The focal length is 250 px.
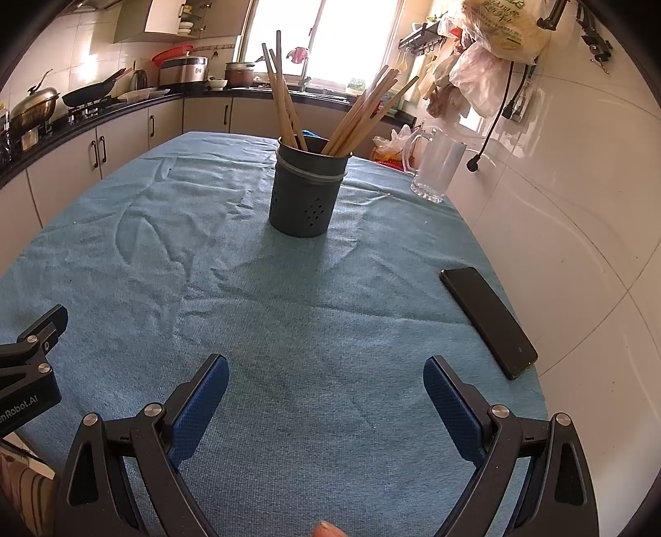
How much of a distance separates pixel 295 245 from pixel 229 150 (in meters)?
0.346

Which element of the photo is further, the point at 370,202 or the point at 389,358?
the point at 370,202

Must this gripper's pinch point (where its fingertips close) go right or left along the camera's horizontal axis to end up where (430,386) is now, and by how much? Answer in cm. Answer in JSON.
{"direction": "right", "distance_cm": 4.7}

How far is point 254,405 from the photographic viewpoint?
0.490 feet

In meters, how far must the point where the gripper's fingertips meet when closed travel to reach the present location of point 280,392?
0.057

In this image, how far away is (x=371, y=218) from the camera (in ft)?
1.187

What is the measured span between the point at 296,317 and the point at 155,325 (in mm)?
117

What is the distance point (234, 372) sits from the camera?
161 mm

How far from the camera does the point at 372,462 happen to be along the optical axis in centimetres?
13.6

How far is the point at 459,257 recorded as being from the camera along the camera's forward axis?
13.78 inches

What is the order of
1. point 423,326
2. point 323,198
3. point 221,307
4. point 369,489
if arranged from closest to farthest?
point 369,489 < point 221,307 < point 423,326 < point 323,198

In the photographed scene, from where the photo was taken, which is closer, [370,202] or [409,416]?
[409,416]

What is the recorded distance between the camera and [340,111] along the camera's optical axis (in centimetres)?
120.0

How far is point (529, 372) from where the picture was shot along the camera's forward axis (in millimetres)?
216

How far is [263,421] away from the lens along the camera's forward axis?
142 mm

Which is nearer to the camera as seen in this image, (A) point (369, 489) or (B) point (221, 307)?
(A) point (369, 489)

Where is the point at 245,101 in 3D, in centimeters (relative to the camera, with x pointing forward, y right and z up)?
(115.6, -47.6, 108.6)

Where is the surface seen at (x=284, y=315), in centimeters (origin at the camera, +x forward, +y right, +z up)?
(20.7, -3.4, -2.5)

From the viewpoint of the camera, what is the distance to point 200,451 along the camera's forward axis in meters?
0.116

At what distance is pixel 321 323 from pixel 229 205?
0.204m

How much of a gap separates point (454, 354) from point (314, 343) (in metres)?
0.137

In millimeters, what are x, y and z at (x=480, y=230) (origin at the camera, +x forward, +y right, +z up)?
(584, 418, 147)

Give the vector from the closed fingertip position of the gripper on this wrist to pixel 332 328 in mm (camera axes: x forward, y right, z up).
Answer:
(79, 5, 1)

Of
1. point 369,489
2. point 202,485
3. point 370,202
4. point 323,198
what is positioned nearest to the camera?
point 202,485

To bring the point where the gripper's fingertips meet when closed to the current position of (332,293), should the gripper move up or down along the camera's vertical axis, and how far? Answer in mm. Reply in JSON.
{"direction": "up", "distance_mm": 28}

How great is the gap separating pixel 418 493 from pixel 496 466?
12.5cm

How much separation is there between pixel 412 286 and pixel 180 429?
25.8 centimetres
